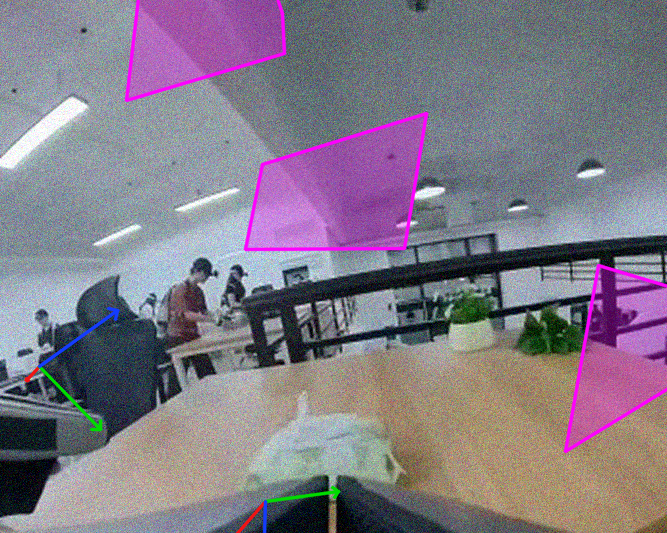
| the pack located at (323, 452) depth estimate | 0.26 metres |
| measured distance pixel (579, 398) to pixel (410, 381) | 0.33 metres |
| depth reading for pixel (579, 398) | 0.35 metres |
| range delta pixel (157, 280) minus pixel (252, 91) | 3.93 metres |
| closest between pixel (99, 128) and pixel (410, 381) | pixel (410, 381) |
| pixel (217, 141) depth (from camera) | 4.56 metres |
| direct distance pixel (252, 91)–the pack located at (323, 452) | 1.91 metres |
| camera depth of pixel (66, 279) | 4.49 metres |
